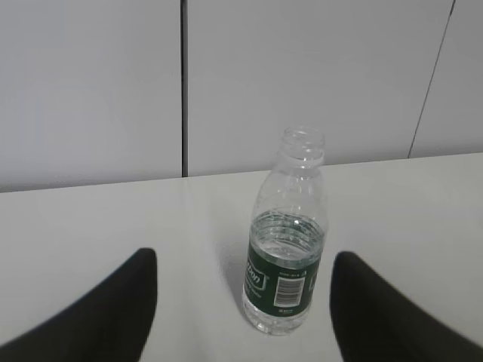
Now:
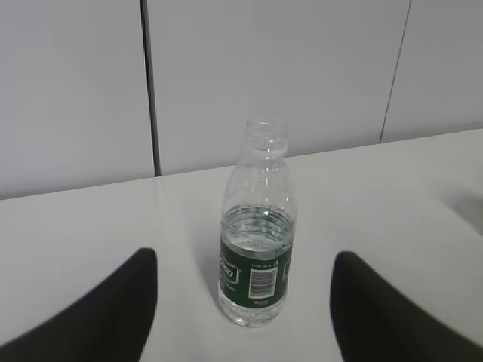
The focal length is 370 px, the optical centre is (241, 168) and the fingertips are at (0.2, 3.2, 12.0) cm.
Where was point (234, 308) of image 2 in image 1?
[257, 313]
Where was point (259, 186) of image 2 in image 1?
[292, 194]
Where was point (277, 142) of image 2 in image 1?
[314, 152]
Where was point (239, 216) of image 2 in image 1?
[268, 222]
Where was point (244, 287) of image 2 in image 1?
[270, 294]
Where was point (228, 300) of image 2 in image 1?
[252, 306]
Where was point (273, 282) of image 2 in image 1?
[299, 292]
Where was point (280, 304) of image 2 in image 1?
[304, 314]
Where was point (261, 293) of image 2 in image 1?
[286, 302]
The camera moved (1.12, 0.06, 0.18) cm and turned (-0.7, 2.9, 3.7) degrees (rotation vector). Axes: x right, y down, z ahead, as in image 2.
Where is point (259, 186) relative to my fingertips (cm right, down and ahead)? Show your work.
In image 1: (292, 194)
Lens distortion: small
Without the rotation = (292, 194) rotated by (0.7, -2.9, -3.7) degrees = (274, 187)
Parallax in x = 274 - 259 = 15 px
Pixels from centre = 274 - 241 = 33 px
Depth = (focal length · move right - pixels from centre · move ahead) / parallax = (370 · 1.12 - 33 · 0.18) / 15 = (414.4 - 5.94) / 15 = 408.46 / 15 = 27.2 cm
Right of the camera = (x - centre x) · depth / focal length = (259 - 241) · 27.2 / 370 = 1.3 cm
Down from the camera = (y - centre y) · depth / focal length = (186 - 168) · 27.2 / 370 = 1.3 cm
Offset = (right, down, depth) - fingertips = (1.3, 1.3, 27.2) - (0.2, 3.2, 12.0) = (1.1, -1.9, 15.2) cm
Would the fingertips close on that exact spot? no
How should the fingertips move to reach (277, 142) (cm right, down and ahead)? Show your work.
In image 1: (314, 152)
Lens distortion: small
Without the rotation = (314, 152) rotated by (0.7, -2.9, -3.7) degrees = (293, 144)
Parallax in x = 293 - 277 = 16 px
Pixels from centre = 293 - 241 = 52 px
Depth = (focal length · move right - pixels from centre · move ahead) / parallax = (370 · 1.12 - 52 · 0.18) / 16 = (414.4 - 9.36) / 16 = 405.04 / 16 = 25.3 cm
Right of the camera = (x - centre x) · depth / focal length = (277 - 241) · 25.3 / 370 = 2.5 cm
Down from the camera = (y - centre y) · depth / focal length = (142 - 168) · 25.3 / 370 = -1.8 cm
Offset = (right, down, depth) - fingertips = (2.5, -1.8, 25.3) - (0.2, 3.2, 12.0) = (2.3, -5.0, 13.3) cm
Would the fingertips close on that exact spot? no
